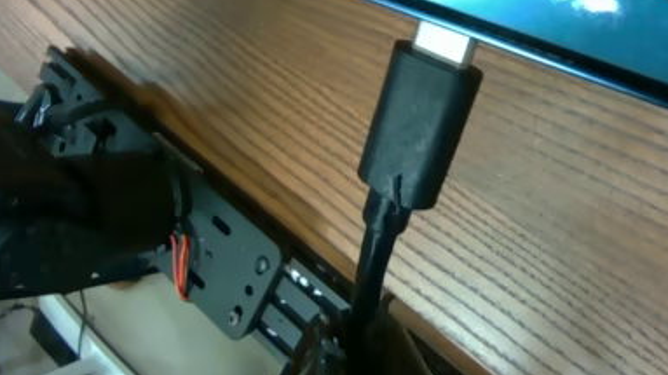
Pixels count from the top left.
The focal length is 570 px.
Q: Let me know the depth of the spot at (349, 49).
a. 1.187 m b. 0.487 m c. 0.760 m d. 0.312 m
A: d
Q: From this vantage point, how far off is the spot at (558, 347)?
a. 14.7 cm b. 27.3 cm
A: b
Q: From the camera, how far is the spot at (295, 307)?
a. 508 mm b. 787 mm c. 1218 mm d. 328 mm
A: d
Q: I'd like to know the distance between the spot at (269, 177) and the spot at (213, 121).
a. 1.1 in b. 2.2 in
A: b
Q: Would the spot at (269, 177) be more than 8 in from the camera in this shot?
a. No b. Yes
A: b
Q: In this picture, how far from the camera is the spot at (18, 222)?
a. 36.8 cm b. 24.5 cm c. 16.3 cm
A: b
